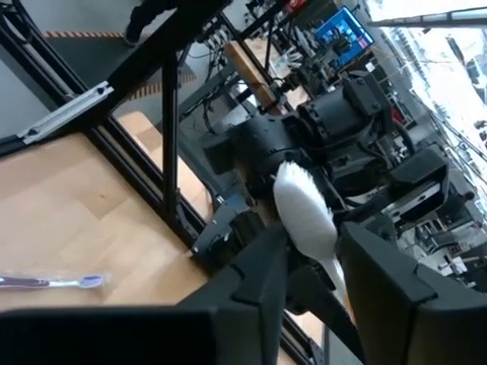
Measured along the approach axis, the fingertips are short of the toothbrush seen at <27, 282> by 23cm.
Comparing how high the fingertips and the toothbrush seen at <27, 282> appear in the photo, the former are higher.
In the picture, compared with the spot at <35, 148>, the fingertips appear lower.
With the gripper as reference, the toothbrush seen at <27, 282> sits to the left.
